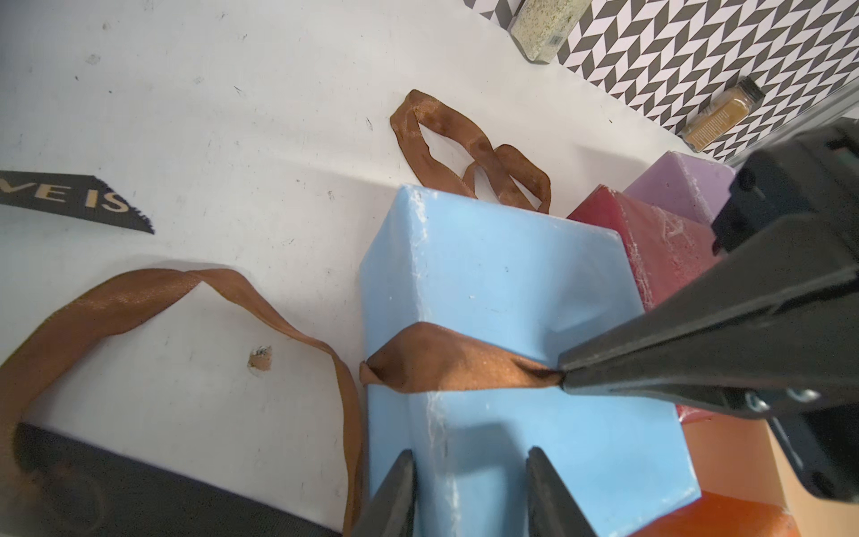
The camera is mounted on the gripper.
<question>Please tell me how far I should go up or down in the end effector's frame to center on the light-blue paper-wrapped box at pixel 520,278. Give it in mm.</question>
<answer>32 millimeters up.</answer>
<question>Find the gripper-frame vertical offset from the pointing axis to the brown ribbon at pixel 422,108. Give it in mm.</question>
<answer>94 millimeters up.</answer>
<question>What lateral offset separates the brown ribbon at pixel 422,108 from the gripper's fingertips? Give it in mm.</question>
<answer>19 millimeters left.</answer>
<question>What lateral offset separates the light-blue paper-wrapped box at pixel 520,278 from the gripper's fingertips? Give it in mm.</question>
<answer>31 millimeters right.</answer>
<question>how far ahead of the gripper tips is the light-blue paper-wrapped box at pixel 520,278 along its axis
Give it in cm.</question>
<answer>5.0 centimeters.</answer>
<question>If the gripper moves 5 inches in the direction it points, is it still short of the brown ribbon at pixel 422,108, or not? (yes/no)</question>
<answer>Yes.</answer>
